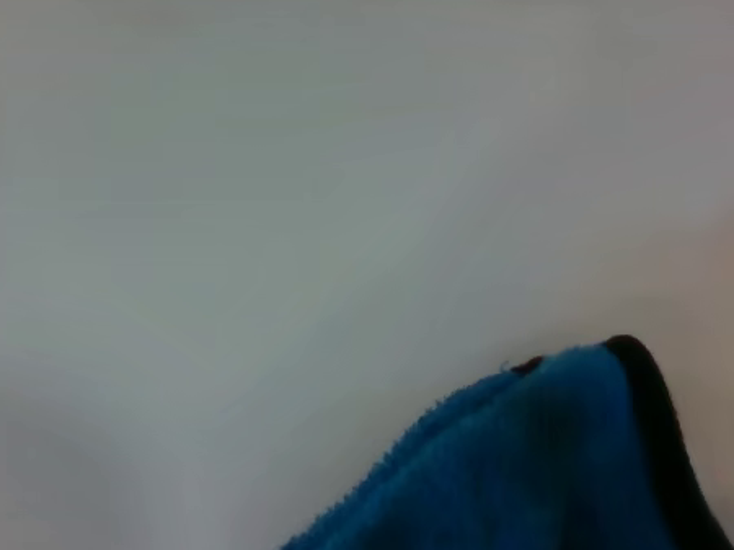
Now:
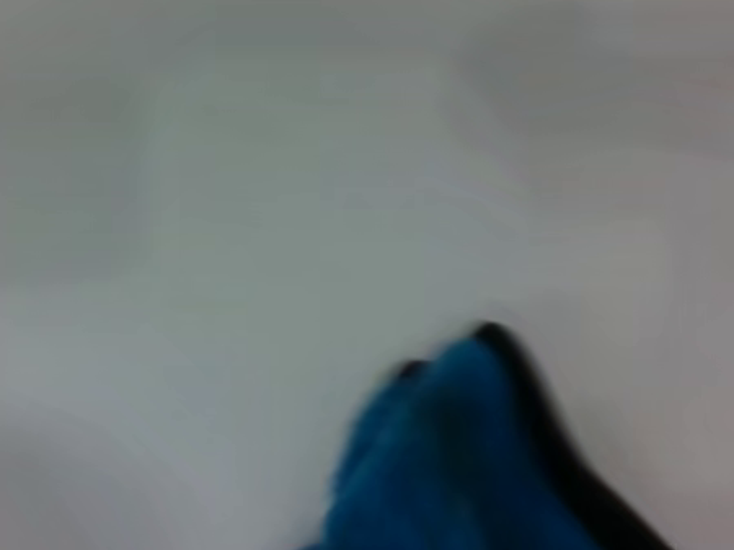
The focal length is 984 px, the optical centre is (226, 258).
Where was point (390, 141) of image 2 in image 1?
[356, 47]
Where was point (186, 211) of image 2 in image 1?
[143, 137]
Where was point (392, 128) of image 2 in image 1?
[358, 33]
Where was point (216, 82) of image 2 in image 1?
out of view
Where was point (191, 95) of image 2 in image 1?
[139, 8]
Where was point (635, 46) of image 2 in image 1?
out of view
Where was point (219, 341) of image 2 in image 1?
[187, 273]
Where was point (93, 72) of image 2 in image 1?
out of view
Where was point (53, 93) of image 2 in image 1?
out of view
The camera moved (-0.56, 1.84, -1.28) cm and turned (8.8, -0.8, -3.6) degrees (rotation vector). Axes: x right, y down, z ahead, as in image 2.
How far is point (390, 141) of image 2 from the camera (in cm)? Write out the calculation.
Match in image 1: (356, 47)
Lens distortion: small
Corrected for the turn = (356, 47) rotated by (-8.8, 0.8, 3.6) degrees = (375, 210)
Disparity in y = 210 - 141 = 69 px
Pixels from centre = 210 - 258 = -48 px
Depth = (focal length * move down - pixels from centre * move ahead) / disparity = (984 * 1.84 - (-48) * (-1.28)) / 69 = (1810.56 - 61.44) / 69 = 1749.12 / 69 = 25.3 cm
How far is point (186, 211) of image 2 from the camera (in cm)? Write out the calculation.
Match in image 1: (143, 137)
Lens distortion: small
Corrected for the turn = (143, 137) rotated by (-8.8, 0.8, 3.6) degrees = (160, 284)
Disparity in y = 284 - 211 = 73 px
Pixels from centre = 284 - 258 = 26 px
Depth = (focal length * move down - pixels from centre * move ahead) / disparity = (984 * 1.84 - 26 * (-1.28)) / 73 = (1810.56 - (-33.28)) / 73 = 1843.84 / 73 = 25.3 cm
